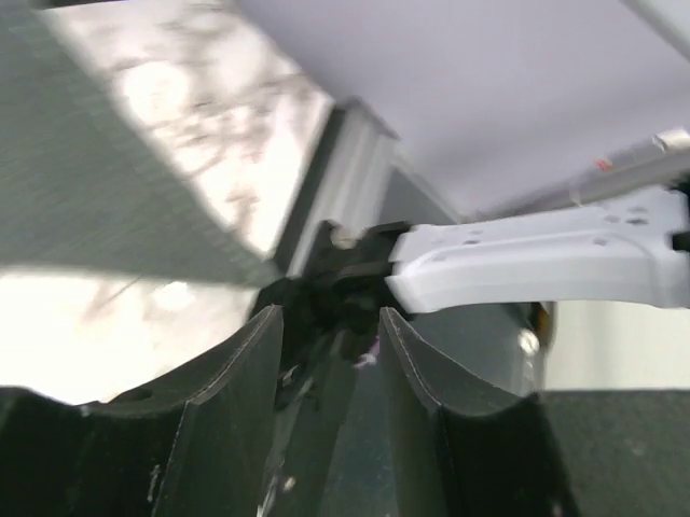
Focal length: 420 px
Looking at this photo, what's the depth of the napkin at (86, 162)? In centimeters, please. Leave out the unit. 34.4
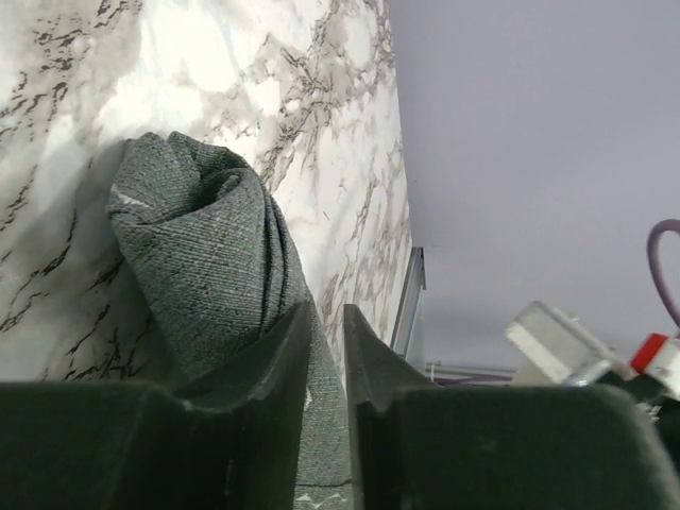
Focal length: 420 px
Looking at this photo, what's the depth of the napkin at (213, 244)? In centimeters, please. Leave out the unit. 10.3
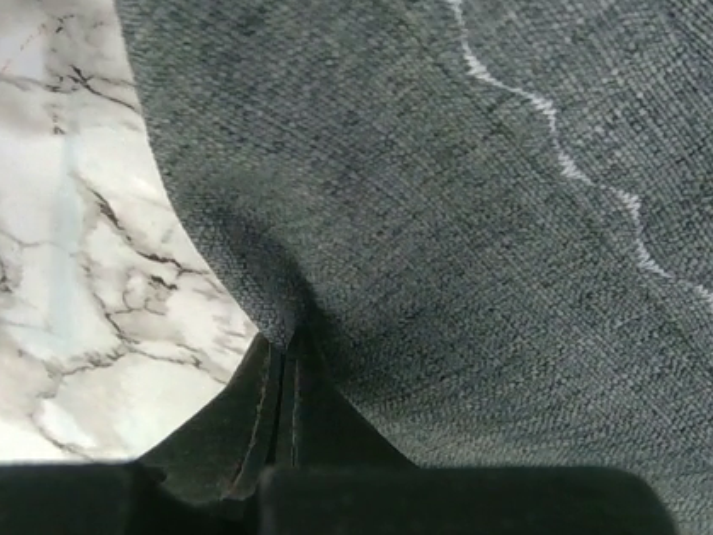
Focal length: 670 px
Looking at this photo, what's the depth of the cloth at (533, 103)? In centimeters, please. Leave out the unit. 11.1
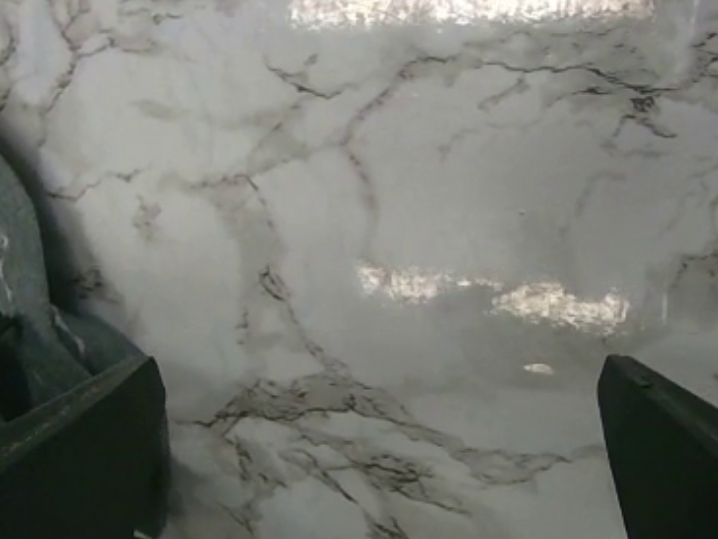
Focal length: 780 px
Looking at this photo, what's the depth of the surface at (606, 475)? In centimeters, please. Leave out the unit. 22.4
